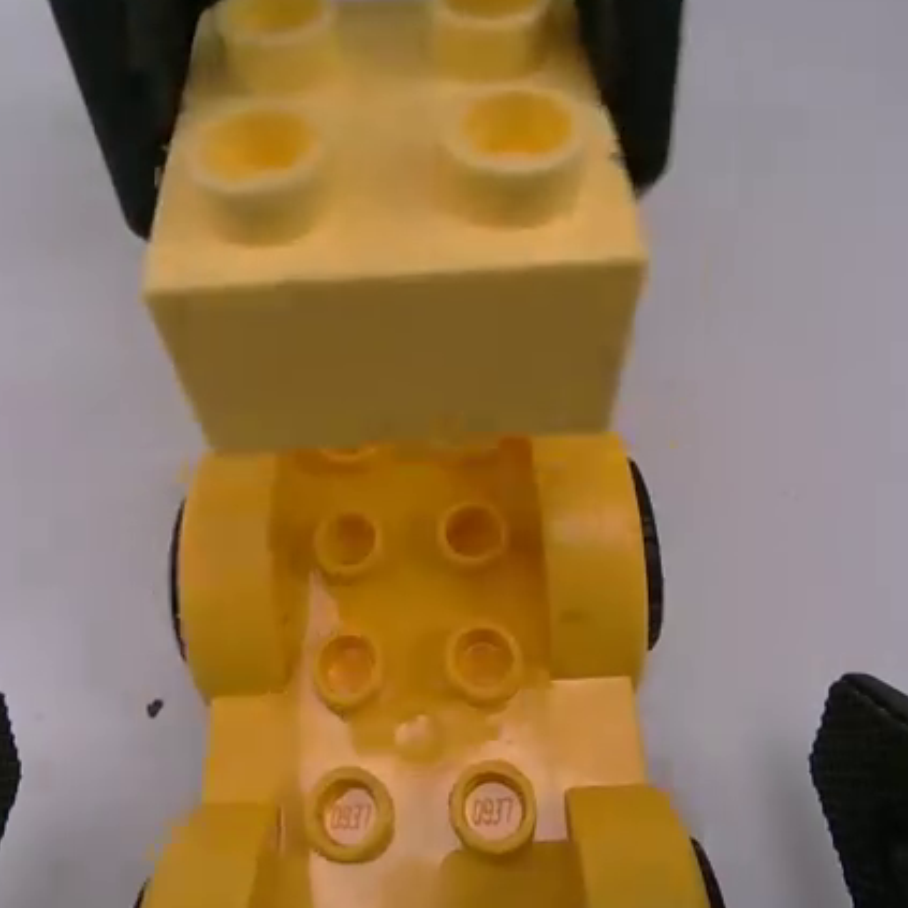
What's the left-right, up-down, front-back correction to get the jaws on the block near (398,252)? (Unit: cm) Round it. 0 centimeters to the left, 6 centimeters up and 2 centimeters back.
